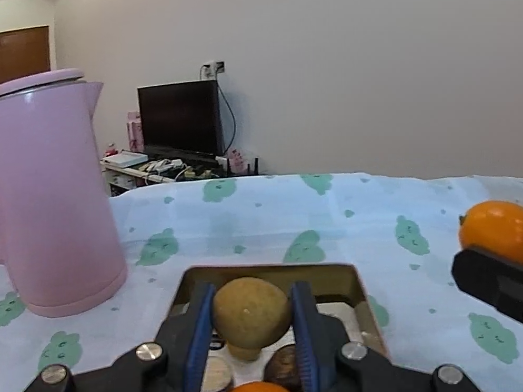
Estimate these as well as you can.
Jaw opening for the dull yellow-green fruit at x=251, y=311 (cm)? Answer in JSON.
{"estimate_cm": 2.6}
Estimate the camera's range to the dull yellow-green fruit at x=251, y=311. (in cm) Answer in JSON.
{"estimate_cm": 10.1}
